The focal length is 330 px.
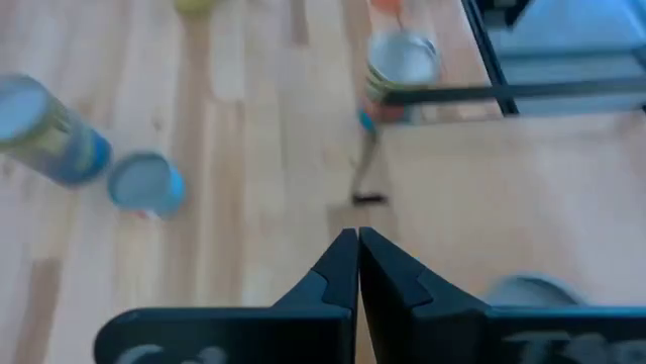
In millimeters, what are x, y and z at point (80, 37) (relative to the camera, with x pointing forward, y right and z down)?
(424, -323, -193)

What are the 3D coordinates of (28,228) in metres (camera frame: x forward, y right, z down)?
(0.331, -0.304, 0.043)

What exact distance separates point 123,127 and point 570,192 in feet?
1.697

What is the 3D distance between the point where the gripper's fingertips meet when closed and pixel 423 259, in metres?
0.247

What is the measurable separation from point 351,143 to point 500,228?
0.185 meters

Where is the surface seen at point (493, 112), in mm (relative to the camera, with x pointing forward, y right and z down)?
(403, 207, -90)

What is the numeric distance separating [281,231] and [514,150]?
0.940 feet

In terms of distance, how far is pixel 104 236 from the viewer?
331 mm

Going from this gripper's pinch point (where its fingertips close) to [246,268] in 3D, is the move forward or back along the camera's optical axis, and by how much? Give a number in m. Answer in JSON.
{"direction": "forward", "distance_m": 0.215}

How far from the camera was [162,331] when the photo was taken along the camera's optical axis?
3.6 centimetres

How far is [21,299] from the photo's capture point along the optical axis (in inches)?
12.06

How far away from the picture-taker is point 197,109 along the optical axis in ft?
1.279

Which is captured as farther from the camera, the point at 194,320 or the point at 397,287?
the point at 397,287

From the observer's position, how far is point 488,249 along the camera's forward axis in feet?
1.113

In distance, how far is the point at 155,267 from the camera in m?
0.321

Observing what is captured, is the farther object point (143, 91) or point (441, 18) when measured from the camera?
point (441, 18)

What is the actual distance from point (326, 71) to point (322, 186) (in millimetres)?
158

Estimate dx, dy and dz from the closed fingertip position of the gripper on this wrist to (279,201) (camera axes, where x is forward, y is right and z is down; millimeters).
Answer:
(242, -61, -2)

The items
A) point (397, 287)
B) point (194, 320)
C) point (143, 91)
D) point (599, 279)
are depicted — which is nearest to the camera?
point (194, 320)

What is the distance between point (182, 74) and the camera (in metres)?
0.409

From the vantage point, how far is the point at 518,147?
0.385 m

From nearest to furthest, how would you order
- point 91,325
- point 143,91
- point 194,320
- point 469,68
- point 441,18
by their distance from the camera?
point 194,320
point 91,325
point 143,91
point 469,68
point 441,18

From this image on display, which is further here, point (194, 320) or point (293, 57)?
point (293, 57)

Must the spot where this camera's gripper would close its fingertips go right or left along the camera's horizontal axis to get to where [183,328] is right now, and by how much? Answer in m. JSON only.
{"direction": "left", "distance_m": 0.026}

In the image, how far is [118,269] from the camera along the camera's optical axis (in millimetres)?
319

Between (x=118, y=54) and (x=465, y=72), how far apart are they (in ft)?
1.476
